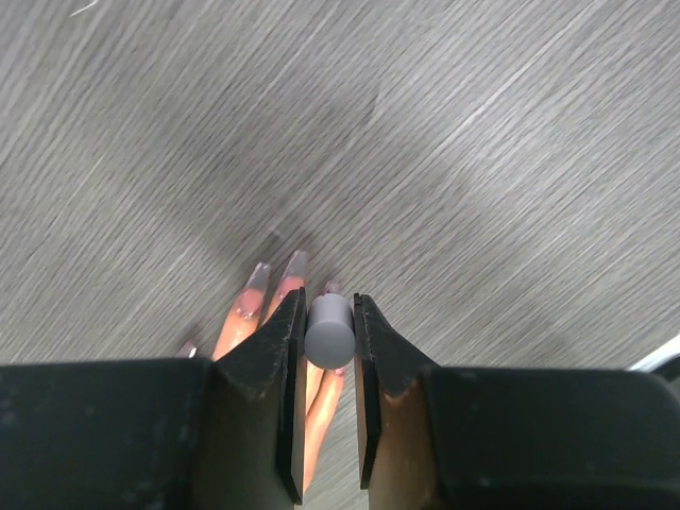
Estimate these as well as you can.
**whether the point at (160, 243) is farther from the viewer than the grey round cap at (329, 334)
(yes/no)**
yes

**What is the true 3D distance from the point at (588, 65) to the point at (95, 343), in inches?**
10.3 in

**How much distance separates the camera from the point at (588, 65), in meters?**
About 0.163 m from the camera.

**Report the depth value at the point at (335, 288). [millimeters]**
Close to 194 mm.

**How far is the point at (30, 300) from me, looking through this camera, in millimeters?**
About 205 mm.

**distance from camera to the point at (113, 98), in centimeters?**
The camera is 17.1 cm from the point at (113, 98).

